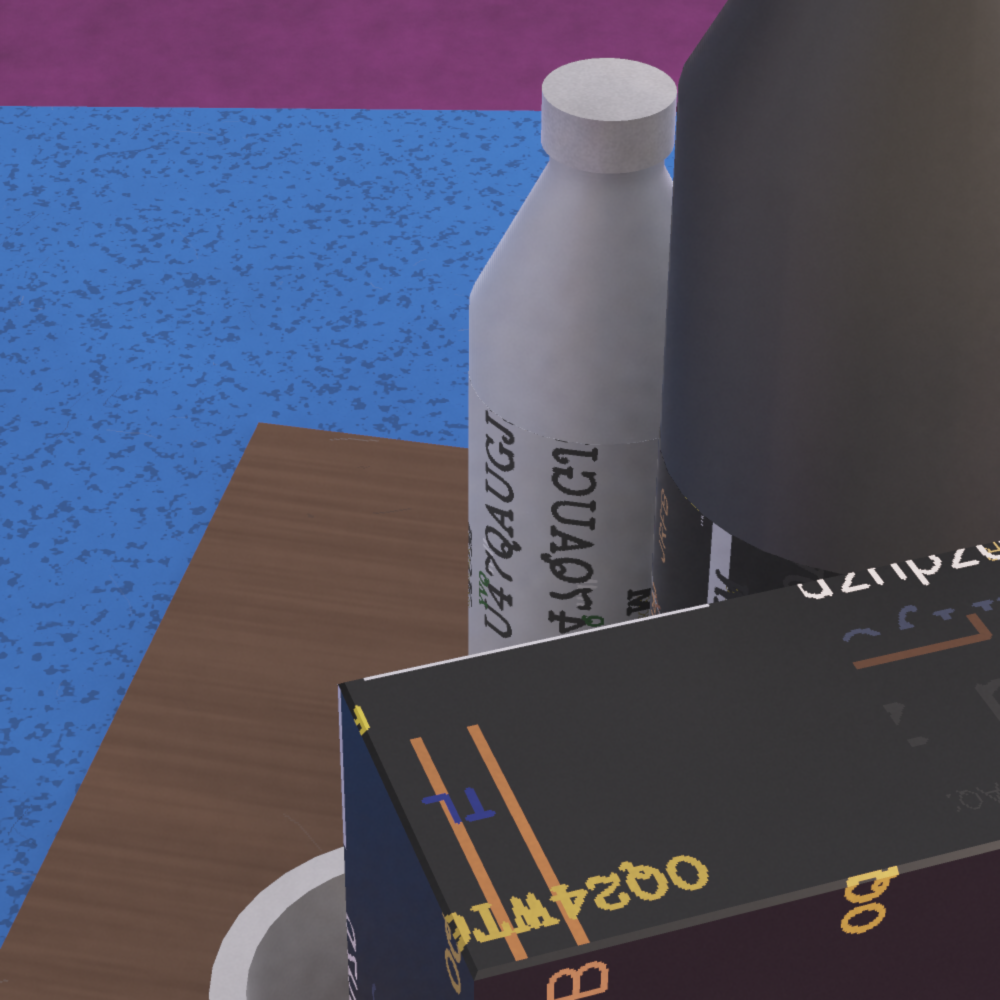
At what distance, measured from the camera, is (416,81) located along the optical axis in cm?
268.5

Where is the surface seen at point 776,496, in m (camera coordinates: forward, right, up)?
(0.491, 0.051, 0.001)

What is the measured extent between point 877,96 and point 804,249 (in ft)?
0.097

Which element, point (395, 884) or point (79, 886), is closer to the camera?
point (395, 884)

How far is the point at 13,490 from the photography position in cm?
77.8

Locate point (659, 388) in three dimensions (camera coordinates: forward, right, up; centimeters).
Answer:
(59.9, 3.6, 2.5)

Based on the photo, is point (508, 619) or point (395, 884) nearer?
point (395, 884)

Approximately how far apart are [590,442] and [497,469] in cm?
2.9

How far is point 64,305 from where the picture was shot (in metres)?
0.861

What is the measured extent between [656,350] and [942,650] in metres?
0.222

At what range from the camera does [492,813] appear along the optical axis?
0.353m

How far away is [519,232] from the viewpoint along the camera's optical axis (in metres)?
0.602

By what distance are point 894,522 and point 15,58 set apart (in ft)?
7.716

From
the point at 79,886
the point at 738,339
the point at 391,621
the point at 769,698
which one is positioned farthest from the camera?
the point at 391,621

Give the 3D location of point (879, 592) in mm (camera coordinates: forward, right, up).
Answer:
(392, 56, -14)

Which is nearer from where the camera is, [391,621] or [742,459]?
[742,459]

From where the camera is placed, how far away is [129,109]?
0.970 m

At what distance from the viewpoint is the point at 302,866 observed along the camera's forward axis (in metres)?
0.582

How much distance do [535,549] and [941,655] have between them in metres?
0.253

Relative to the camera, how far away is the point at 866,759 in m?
0.363

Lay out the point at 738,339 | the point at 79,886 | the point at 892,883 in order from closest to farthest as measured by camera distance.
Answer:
the point at 892,883 → the point at 738,339 → the point at 79,886

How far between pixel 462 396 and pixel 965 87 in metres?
0.389

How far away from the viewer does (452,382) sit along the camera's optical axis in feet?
2.710
